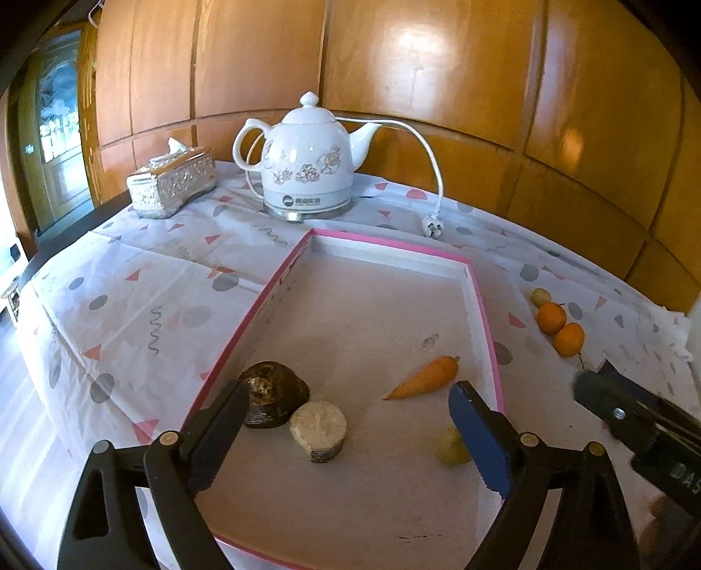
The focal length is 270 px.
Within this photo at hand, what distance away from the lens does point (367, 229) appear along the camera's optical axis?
0.345m

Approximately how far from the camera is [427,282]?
287 mm

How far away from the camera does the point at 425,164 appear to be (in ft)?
1.430

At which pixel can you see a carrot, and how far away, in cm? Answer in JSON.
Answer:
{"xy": [427, 377], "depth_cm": 18.3}

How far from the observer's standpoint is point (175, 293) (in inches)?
9.83

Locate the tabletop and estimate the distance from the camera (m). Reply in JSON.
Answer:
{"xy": [132, 281], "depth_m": 0.259}

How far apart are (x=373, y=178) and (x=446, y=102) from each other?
0.204 m

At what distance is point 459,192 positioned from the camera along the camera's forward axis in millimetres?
446

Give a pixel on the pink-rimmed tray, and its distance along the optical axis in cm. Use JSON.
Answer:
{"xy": [440, 300], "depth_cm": 26.8}

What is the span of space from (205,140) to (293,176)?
17.01 inches

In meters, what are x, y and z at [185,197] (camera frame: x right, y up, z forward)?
(-0.314, 0.209, 0.420)

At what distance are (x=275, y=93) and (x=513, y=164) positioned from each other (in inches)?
19.38

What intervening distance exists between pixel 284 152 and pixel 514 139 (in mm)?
391

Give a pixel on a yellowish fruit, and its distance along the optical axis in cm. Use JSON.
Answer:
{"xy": [451, 447], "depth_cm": 13.7}

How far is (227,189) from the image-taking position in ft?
1.569

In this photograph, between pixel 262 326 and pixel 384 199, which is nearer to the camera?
pixel 262 326

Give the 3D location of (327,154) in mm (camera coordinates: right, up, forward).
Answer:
(-30, 209, 330)

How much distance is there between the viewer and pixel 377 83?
1.185ft

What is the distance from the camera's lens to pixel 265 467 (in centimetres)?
13.6

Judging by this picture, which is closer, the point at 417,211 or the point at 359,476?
the point at 359,476

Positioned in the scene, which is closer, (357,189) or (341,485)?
(341,485)
